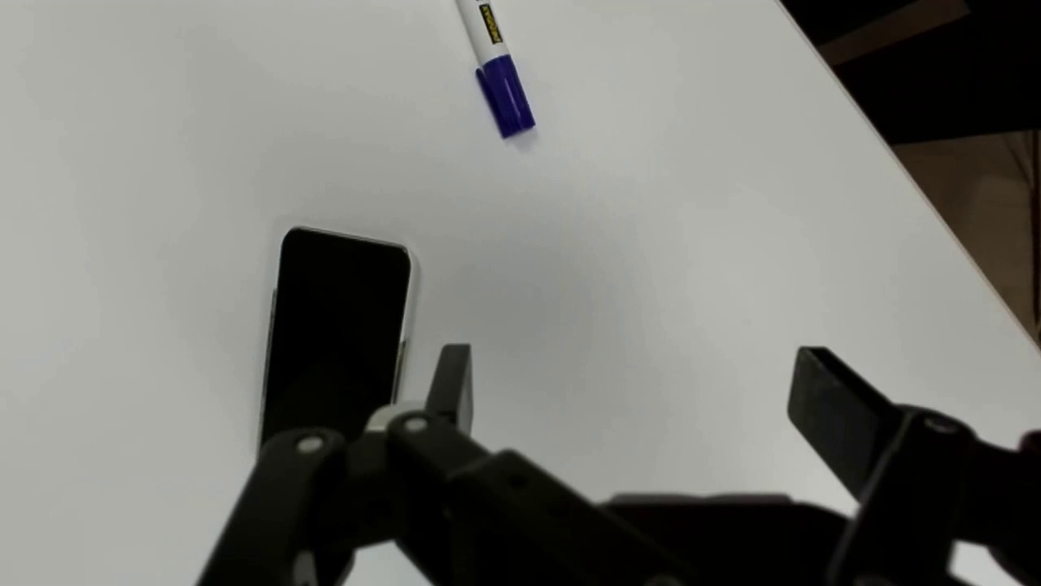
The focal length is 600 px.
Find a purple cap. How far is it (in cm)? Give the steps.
Location: (497, 76)
Edges: (491, 60), (519, 132)
Apparent size = √((519 - 491)² + (132 - 60)²) = 77 px
Physical size ≈ 3.8 cm
Depth = focal length · physical size / apparent size = 600 · 3.8 / 77 = 29.6 cm
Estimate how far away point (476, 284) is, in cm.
33.8
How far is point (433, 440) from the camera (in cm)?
11.0
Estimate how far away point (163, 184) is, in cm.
32.7
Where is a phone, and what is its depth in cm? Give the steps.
Location: (341, 303)
Edges: (269, 335), (403, 353)
Apparent size = √((403 - 269)² + (353 - 335)²) = 135 px
Physical size ≈ 7.5 cm
Depth = focal length · physical size / apparent size = 600 · 7.5 / 135 = 33.3 cm
